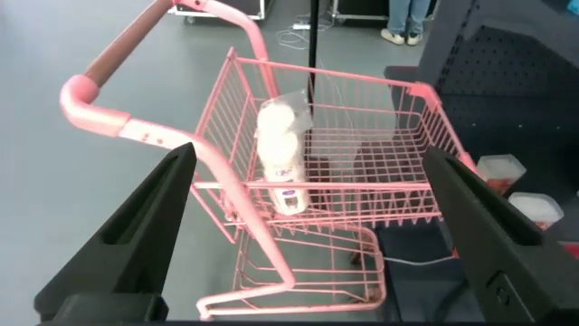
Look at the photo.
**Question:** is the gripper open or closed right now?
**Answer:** the gripper is open.

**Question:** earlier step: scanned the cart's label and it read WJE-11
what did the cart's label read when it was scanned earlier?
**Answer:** the label read WJE-11.

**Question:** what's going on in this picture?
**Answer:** a pink wire shopping cart with a clear bag of white, rounded items in its basket stands on a grey floor, with black gripper fingers in front and someone's legs in the background.

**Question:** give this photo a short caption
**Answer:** pink shopping cart seen between gripper fingers

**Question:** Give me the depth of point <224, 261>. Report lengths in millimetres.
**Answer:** Around 1155 mm.

